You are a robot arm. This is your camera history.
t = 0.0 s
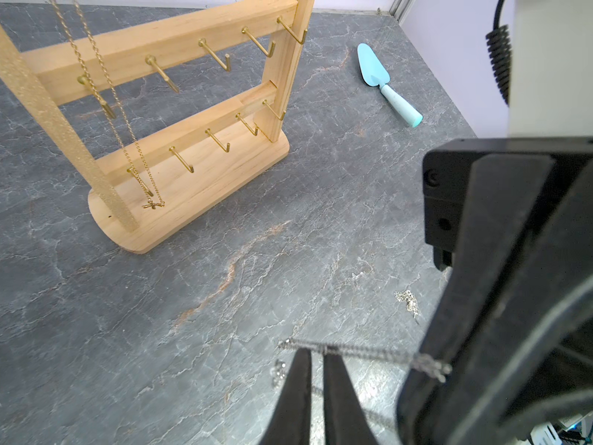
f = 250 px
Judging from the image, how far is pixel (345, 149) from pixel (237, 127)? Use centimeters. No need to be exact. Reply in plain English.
distance from pixel (345, 149) to pixel (237, 127) is roughly 18 cm
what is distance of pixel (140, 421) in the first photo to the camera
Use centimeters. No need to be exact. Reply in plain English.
Pixel (140, 421) in the first photo lies at roughly 24 cm from the camera.
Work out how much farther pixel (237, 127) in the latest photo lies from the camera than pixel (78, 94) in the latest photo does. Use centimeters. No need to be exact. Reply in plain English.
The range offset of pixel (237, 127) in the latest photo beyond pixel (78, 94) in the latest photo is 20 cm.
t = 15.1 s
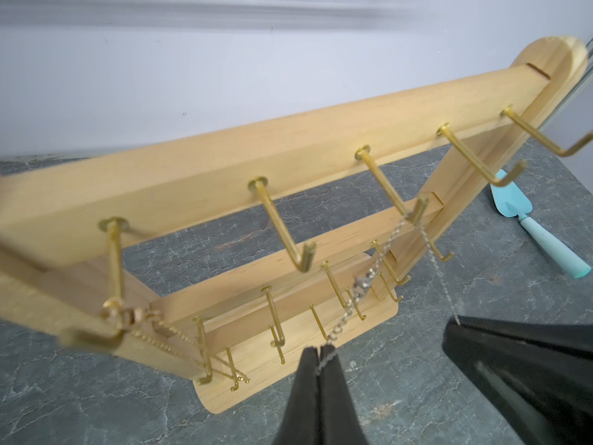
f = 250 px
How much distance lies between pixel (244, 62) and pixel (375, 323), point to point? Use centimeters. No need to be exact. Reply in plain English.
The straight-line distance between pixel (244, 62) and pixel (375, 323) is 41 cm.
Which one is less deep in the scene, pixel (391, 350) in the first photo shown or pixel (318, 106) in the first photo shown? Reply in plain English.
In the comparison between pixel (391, 350) in the first photo shown and pixel (318, 106) in the first photo shown, the closer to the camera is pixel (391, 350) in the first photo shown.
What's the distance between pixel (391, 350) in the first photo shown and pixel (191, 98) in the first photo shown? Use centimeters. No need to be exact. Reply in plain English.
Taking depth into account, pixel (391, 350) in the first photo shown and pixel (191, 98) in the first photo shown are 43 cm apart.
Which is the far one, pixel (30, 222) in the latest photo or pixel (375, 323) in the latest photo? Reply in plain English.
Between pixel (30, 222) in the latest photo and pixel (375, 323) in the latest photo, the greater distance from the camera belongs to pixel (375, 323) in the latest photo.
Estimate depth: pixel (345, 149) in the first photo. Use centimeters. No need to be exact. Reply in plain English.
The estimated depth of pixel (345, 149) in the first photo from the camera is 42 cm.
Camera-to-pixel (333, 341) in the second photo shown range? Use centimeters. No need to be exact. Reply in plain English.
The distance between the lens and pixel (333, 341) in the second photo shown is 30 cm.
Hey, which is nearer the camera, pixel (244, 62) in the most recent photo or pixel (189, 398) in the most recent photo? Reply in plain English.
Between pixel (244, 62) in the most recent photo and pixel (189, 398) in the most recent photo, the one more in the foreground is pixel (189, 398) in the most recent photo.
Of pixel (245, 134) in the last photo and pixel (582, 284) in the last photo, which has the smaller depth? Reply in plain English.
Between pixel (245, 134) in the last photo and pixel (582, 284) in the last photo, the one more in the foreground is pixel (245, 134) in the last photo.
